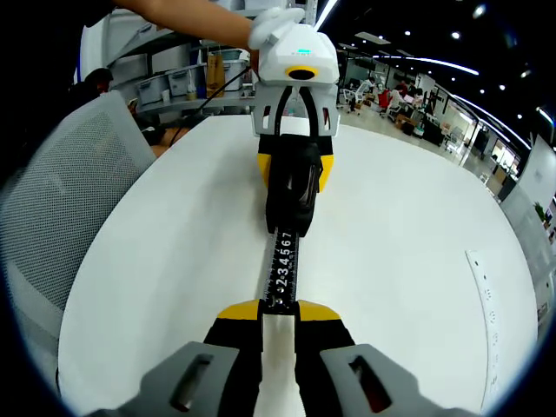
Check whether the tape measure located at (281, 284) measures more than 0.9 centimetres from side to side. yes
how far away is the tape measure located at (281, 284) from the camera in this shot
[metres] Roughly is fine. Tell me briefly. The tape measure located at (281, 284) has a depth from the camera of 0.13 metres.
